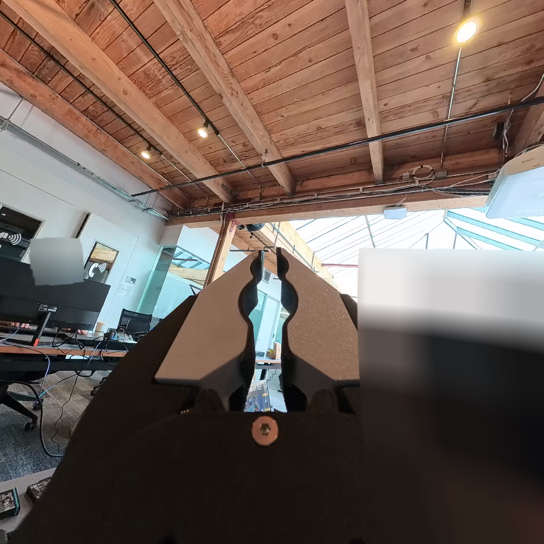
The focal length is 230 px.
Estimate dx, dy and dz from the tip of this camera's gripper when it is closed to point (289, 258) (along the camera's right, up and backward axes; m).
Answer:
(0.010, -0.007, 0.032)

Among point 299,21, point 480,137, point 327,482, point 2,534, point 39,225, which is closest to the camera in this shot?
point 327,482

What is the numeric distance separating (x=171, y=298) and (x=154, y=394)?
5.108 m

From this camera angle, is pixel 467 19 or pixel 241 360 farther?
pixel 467 19

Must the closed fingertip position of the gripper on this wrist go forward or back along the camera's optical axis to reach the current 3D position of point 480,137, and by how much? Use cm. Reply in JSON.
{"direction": "forward", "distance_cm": 218.0}

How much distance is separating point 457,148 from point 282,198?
218.5 cm

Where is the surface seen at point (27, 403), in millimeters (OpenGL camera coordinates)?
(-2222, -1194, -2071)

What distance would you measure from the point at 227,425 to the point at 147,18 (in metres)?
3.175

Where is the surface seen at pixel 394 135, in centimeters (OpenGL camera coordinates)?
(107.9, 120.1, -200.5)

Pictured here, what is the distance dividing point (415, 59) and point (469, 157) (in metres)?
1.270

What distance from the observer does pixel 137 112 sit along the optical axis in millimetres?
2680

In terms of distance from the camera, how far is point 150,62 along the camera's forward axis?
93.11 inches

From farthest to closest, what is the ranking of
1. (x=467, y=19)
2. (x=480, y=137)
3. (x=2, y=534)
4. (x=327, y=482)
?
(x=480, y=137) → (x=467, y=19) → (x=2, y=534) → (x=327, y=482)

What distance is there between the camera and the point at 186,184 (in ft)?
11.456

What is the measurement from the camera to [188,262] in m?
4.999

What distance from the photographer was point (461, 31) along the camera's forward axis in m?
1.490

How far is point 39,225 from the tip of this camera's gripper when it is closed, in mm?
4829

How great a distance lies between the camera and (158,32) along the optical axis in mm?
2091

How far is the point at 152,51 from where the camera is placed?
2.162 m

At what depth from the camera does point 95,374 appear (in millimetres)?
3307

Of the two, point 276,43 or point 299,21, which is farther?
point 276,43

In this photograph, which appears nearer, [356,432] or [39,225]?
[356,432]

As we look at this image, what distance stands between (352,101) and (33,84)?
385.2cm

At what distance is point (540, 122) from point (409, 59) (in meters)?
1.161

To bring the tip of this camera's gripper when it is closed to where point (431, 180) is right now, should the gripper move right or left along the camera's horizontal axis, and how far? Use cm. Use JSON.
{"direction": "right", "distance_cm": 181.4}

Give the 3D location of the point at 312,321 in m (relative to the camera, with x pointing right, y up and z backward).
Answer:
(0.015, -0.018, -0.083)

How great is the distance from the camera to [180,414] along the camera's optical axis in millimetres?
54
